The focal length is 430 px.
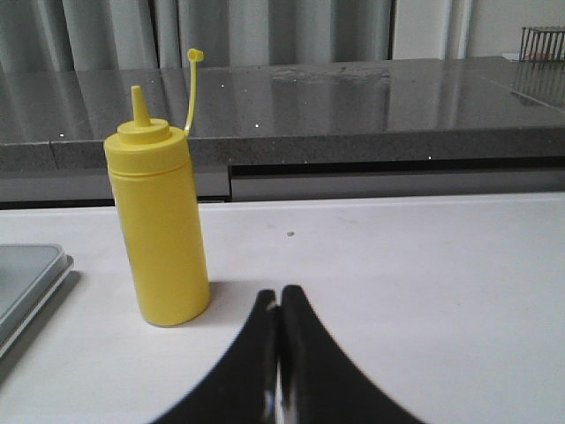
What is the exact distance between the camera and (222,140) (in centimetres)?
55.7

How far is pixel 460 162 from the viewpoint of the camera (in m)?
0.602

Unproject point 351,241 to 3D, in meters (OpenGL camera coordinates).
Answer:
(0.082, -0.045, -0.497)

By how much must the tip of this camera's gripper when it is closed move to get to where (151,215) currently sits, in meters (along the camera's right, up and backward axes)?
(-0.100, 0.021, -0.212)

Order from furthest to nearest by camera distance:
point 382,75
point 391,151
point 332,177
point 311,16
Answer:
point 311,16
point 382,75
point 332,177
point 391,151

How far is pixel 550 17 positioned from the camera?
1.059 metres

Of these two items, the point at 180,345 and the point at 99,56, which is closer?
the point at 180,345

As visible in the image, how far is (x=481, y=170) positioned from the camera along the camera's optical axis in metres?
0.592

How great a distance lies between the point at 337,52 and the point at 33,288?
94.7cm

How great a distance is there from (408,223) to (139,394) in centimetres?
35.3

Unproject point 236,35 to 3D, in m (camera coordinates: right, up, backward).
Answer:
(-0.114, 0.435, -1.145)

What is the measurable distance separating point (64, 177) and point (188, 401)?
0.601 m

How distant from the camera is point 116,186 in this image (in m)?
0.324

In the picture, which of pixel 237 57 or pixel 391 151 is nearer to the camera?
pixel 391 151

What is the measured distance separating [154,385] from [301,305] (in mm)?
268

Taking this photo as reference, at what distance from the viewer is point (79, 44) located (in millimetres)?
1116

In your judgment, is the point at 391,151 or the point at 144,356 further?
the point at 391,151

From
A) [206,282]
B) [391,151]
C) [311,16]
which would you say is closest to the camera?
[206,282]

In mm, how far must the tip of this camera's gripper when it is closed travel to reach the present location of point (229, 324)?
277

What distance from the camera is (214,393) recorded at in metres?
0.068

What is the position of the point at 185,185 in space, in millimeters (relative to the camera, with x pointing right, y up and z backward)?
(-73, 12, -338)

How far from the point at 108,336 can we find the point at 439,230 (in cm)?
37.0

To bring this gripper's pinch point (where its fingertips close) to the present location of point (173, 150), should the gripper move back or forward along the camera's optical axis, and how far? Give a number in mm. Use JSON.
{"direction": "forward", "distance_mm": 205}

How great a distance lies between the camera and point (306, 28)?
1134mm

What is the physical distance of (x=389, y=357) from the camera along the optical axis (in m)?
0.340

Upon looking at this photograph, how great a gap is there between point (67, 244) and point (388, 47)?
0.899 meters

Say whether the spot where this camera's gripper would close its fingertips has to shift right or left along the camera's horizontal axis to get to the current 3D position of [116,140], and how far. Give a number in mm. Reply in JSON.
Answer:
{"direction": "left", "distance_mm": 124}
